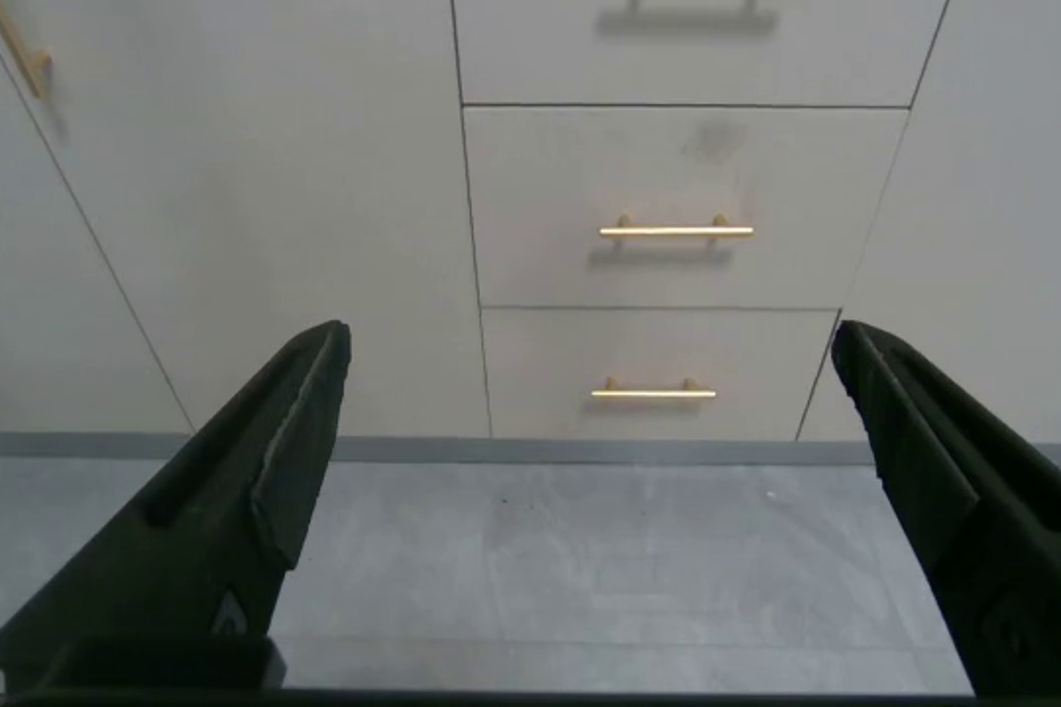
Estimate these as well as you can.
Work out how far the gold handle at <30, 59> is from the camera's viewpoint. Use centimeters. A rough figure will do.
about 58 centimeters
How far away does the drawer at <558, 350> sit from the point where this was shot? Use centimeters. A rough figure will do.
about 78 centimeters
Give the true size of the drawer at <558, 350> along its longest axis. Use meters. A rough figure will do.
about 0.40 meters
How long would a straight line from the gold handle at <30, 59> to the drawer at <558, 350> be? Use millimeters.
about 577 millimeters
